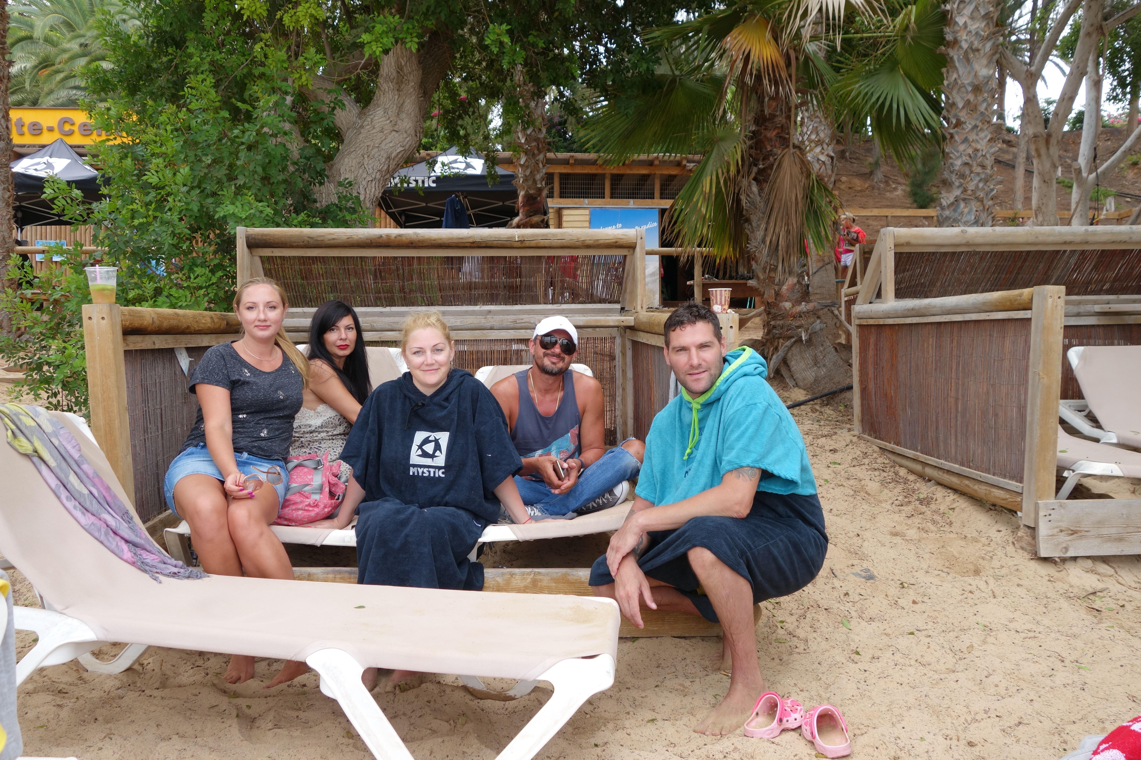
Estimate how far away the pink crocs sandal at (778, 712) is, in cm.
224.8
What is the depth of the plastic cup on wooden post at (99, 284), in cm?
275.2
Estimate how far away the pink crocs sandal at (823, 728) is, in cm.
219.9
